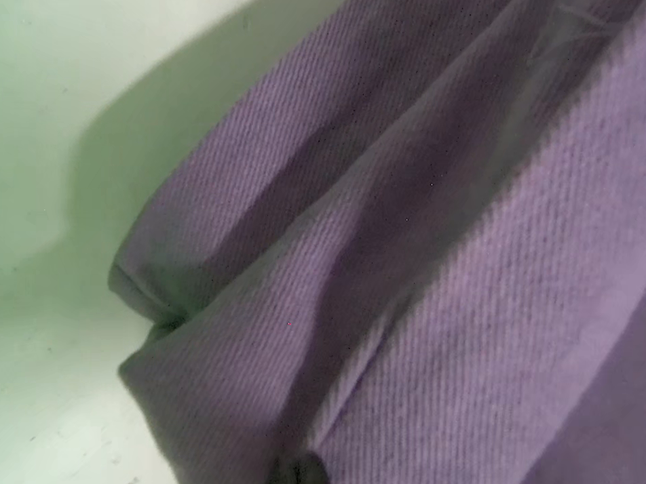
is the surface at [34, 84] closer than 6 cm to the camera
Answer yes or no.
no

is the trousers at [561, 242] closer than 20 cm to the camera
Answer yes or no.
yes

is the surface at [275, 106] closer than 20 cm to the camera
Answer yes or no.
yes

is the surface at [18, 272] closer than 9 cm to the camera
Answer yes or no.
no

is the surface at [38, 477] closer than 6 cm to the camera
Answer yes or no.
no

